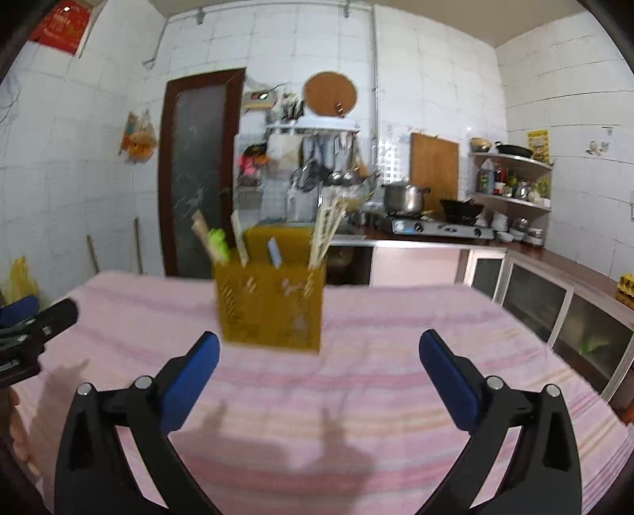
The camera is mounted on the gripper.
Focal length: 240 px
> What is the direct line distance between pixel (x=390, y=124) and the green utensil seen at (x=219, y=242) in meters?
1.62 meters
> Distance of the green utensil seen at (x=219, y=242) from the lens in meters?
0.32 meters
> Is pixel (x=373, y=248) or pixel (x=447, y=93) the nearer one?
pixel (x=373, y=248)
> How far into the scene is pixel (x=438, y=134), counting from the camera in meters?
1.51 meters
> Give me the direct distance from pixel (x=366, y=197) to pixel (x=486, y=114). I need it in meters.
1.44 meters
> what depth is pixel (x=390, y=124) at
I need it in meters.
1.48 meters
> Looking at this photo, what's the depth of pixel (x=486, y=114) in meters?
1.46 meters
